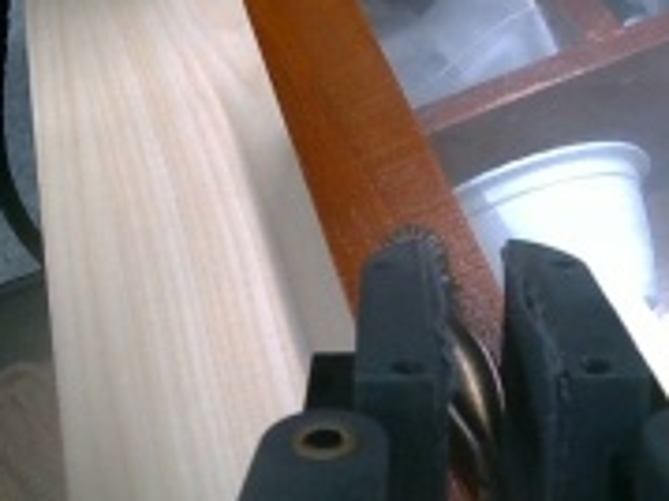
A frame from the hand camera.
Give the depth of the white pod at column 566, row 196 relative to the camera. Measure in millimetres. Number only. 145
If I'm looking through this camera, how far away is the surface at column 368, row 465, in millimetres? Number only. 69
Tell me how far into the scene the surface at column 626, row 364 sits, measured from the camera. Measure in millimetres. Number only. 78
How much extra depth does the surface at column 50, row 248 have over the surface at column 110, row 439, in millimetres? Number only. 40
